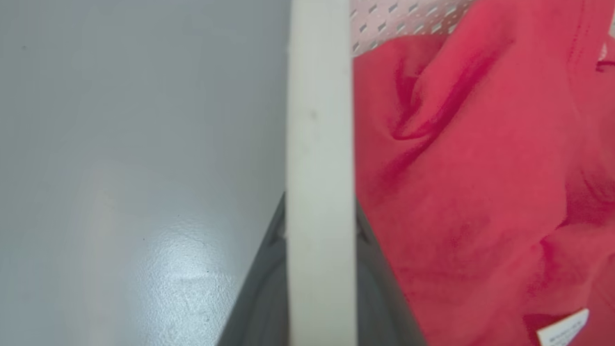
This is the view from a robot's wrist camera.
Operator: Looking at this photo, what's the depth of the point at 515,271 in mm? No need to be exact.
Robot: Approximately 137 mm
Operator: I need the actual distance from the point at 515,271 to the point at 371,70, not the on-screen one. I need it in mm. No need to be exact.
Robot: Approximately 107 mm
Operator: Could you tell me how far apart the point at 437,287 and the point at 540,244 really are in mm? No need to be exact.
Robot: Approximately 47 mm
Operator: Depth of the point at 613,108 from the viewer in mm? No need to be exact.
Robot: Approximately 164 mm
